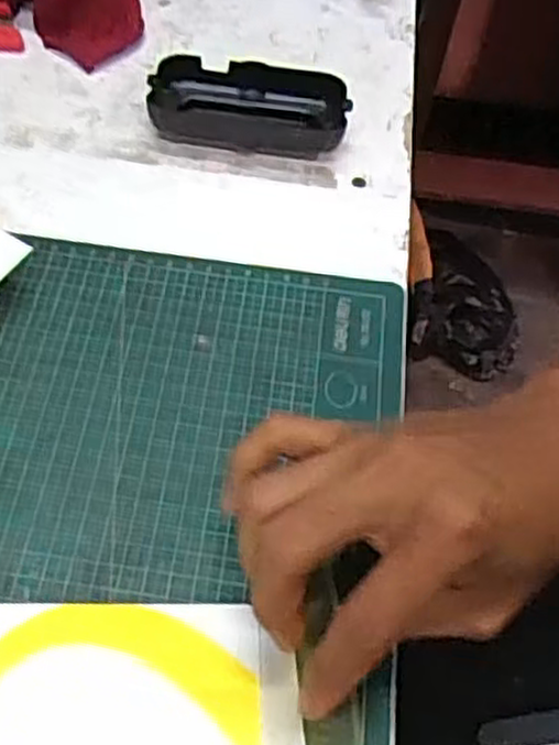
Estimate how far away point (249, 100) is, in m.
0.466
